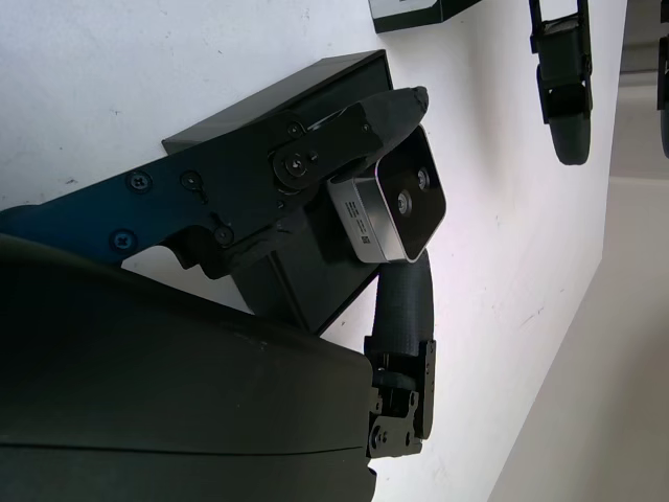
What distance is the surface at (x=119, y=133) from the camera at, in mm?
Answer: 136 mm.
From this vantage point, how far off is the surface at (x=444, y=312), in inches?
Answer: It's roughly 13 in from the lens.
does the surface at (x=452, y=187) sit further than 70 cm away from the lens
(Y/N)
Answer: N
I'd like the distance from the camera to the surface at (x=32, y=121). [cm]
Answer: Close to 12 cm.
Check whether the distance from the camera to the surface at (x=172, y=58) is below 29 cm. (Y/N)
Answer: Y
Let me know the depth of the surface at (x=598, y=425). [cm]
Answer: It's 57 cm away.
